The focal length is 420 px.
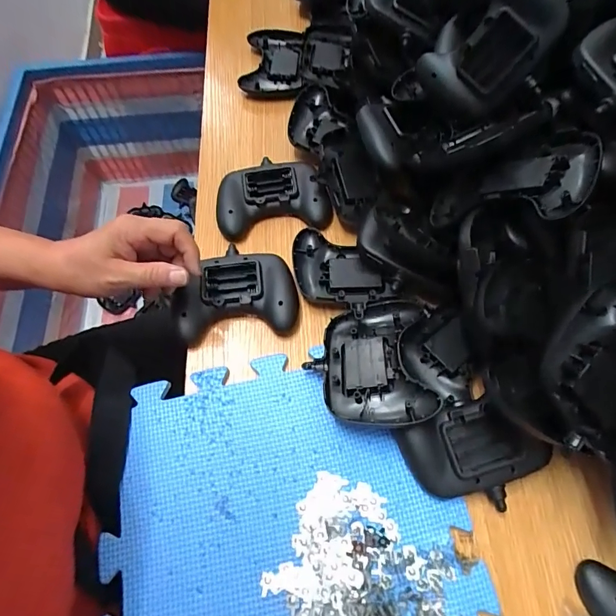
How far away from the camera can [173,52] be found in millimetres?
1020

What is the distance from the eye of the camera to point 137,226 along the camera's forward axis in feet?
1.111

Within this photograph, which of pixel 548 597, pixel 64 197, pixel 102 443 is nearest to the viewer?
pixel 548 597

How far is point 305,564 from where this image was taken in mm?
315

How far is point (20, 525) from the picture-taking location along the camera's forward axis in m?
0.238

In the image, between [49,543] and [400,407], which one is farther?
[400,407]

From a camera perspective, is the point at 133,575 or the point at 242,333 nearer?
the point at 133,575

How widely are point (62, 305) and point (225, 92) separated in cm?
81.3

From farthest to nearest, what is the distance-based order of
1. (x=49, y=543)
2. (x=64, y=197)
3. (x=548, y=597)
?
1. (x=64, y=197)
2. (x=548, y=597)
3. (x=49, y=543)

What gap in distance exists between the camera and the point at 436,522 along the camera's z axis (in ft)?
1.078

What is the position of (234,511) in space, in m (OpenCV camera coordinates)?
(-0.058, 0.161, 0.333)

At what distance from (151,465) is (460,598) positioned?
25.8cm

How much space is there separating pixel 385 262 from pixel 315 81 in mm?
262

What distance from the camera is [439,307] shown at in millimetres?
404

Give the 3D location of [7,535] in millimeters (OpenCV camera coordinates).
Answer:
(-161, 122, 226)

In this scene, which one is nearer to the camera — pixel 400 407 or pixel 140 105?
pixel 400 407

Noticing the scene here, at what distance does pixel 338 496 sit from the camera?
1.102 feet

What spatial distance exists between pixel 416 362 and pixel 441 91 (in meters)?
0.267

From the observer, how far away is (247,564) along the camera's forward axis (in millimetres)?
317

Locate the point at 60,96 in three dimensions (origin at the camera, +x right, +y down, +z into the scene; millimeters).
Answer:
(-648, -552, 1105)

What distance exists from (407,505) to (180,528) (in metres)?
0.179

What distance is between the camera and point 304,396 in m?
0.370

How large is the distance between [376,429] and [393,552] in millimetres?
90
